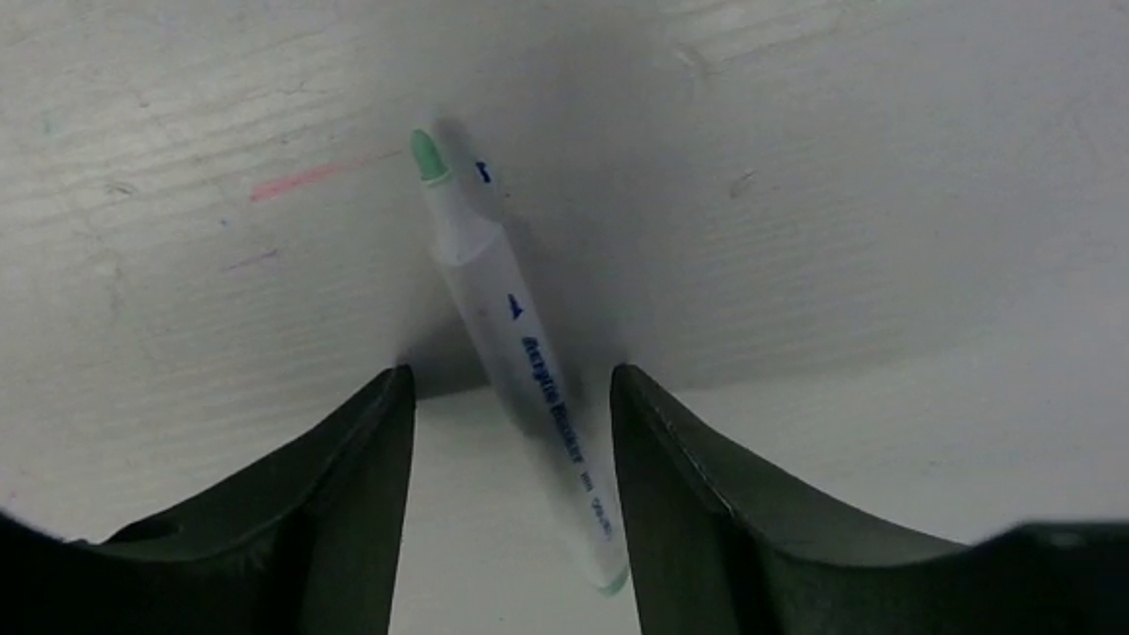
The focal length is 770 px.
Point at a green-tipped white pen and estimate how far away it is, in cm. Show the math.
Position in the image: (473, 255)
Edge pixels: (488, 373), (549, 346)
Size in the image = sqrt((549 - 488)^2 + (373 - 346)^2) = 67 px
Real size: about 1.3 cm
Depth = focal length * real size / size in the image = 770 * 1.3 / 67 = 14.9 cm
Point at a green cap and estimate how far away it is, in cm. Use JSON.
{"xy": [434, 171], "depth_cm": 12.8}
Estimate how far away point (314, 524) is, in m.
0.08
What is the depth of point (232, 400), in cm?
15.2
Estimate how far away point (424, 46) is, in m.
0.12
